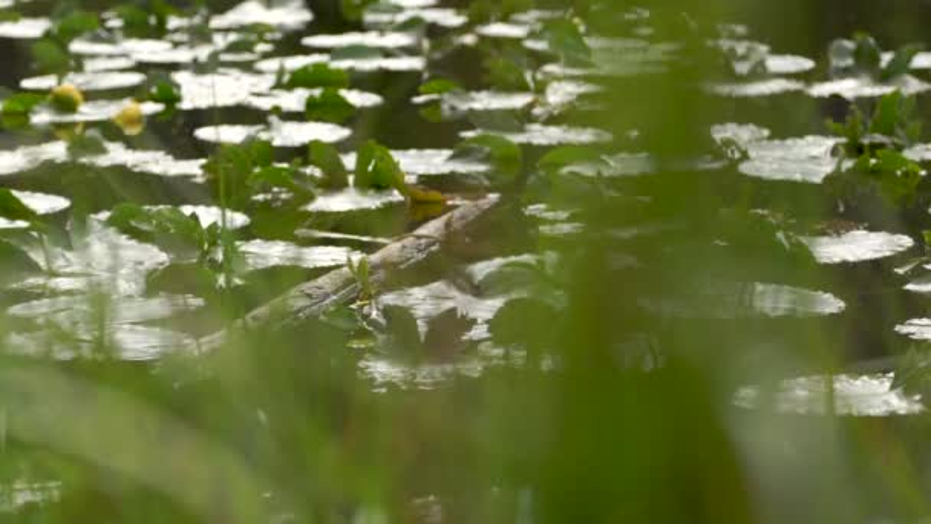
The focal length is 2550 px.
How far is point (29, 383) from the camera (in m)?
2.448
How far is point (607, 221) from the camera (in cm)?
210.3
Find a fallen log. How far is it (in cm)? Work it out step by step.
Location: (346, 282)
Edge pixels: (193, 350), (496, 203)
Span in pixels = sqrt((496 - 193)**2 + (350 - 203)**2) = 337 px
True span ~ 48.5 cm
Distance from the camera = focal length * true span / span in pixels = 2550 * 48.5 / 337 = 367.0 cm
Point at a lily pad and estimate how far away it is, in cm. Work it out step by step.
Location: (842, 393)
Edge pixels: (735, 396), (919, 397)
Span in pixels = sqrt((919 - 735)**2 + (397 - 396)**2) = 184 px
True span ~ 22.7 cm
Distance from the camera = focal length * true span / span in pixels = 2550 * 22.7 / 184 = 314.6 cm
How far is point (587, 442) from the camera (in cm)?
216.7
